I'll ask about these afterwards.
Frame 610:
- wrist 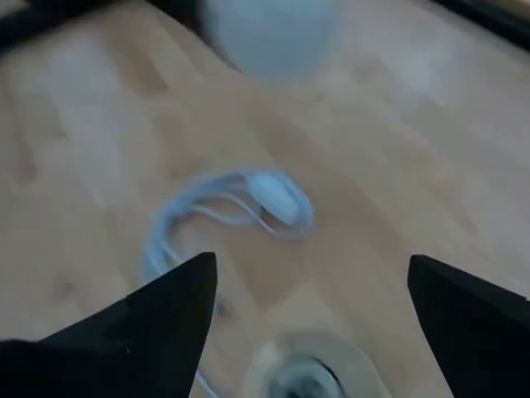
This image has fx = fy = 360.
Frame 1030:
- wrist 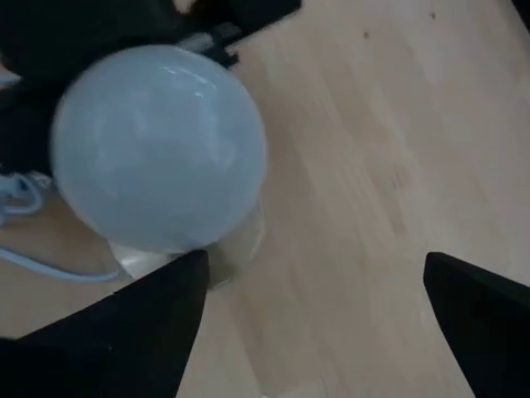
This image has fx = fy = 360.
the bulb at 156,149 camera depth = 3 inches.
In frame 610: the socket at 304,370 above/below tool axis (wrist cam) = 6 inches down.
